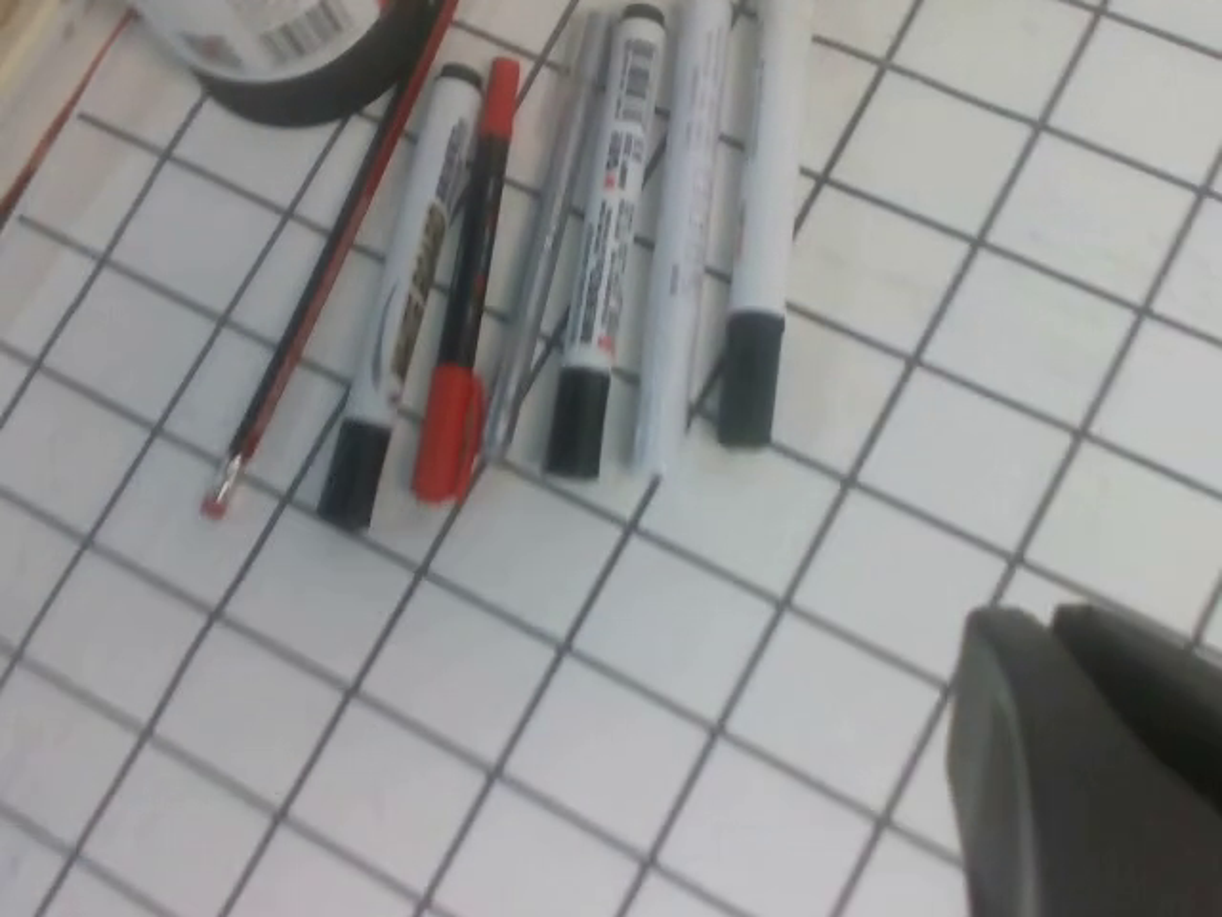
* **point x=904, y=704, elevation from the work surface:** 0.00 m
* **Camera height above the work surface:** 0.32 m
